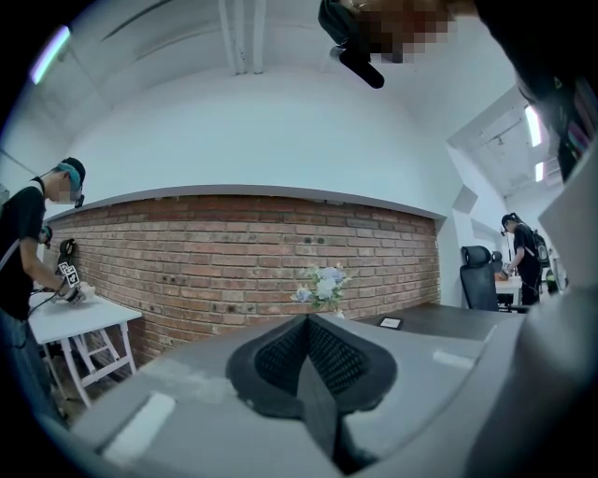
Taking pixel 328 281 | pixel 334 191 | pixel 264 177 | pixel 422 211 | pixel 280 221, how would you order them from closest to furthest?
pixel 328 281 → pixel 264 177 → pixel 334 191 → pixel 280 221 → pixel 422 211

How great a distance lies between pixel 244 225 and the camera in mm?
681

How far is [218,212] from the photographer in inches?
26.30

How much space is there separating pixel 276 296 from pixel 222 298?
0.260 meters

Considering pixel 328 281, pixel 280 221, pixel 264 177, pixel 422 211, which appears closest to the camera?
pixel 328 281

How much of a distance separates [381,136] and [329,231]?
0.839m

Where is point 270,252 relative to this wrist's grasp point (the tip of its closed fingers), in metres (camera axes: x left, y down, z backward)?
(0.161, 0.002, -0.570)

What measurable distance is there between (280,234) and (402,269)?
79.8 centimetres

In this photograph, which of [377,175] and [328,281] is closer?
[328,281]

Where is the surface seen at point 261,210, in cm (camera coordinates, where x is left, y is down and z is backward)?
(21.1, -16.1, -71.0)

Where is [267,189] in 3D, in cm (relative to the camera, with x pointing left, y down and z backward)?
(16.0, -24.8, -63.1)

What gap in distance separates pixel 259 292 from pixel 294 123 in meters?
0.960

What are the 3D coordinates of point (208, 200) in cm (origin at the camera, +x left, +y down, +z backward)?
(50.4, -22.4, -66.8)

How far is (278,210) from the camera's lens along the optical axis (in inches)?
28.58

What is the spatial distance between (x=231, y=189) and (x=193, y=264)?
0.418 metres

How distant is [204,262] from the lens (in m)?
0.612

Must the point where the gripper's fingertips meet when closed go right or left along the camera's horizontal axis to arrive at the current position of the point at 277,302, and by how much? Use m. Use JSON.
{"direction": "left", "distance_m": 0.126}

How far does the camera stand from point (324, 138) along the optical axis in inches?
27.64

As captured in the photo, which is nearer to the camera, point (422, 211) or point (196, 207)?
point (196, 207)

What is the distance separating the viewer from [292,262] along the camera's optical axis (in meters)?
0.690

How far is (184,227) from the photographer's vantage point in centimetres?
62.1

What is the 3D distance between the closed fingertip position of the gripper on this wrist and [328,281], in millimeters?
369

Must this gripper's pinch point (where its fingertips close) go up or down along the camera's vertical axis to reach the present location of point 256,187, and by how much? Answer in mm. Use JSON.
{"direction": "up", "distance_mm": 306}

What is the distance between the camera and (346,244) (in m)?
0.759

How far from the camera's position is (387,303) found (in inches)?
28.98

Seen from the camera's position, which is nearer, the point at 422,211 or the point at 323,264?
the point at 323,264

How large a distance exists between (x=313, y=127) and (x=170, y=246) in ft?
3.460
